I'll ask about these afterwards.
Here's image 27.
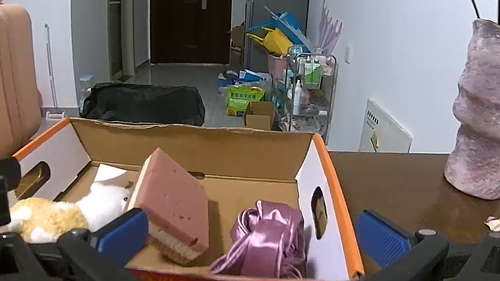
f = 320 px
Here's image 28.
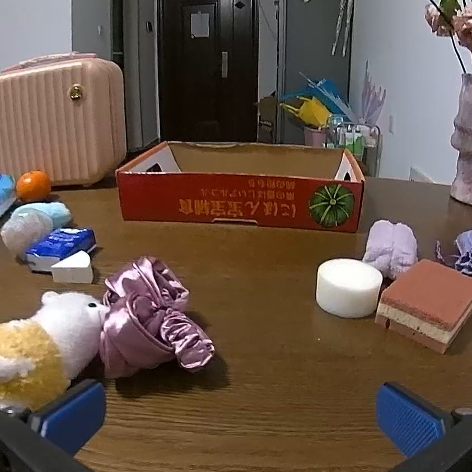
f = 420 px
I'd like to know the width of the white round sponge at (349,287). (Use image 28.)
56 millimeters.
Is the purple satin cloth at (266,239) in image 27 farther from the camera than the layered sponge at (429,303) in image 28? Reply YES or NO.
NO.
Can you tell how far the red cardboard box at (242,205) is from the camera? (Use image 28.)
527 millimeters.
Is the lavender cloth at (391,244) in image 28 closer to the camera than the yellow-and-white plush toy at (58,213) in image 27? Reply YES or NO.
NO.
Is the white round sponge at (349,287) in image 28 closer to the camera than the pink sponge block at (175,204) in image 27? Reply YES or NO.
NO.
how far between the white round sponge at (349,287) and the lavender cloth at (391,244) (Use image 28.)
89 millimeters.
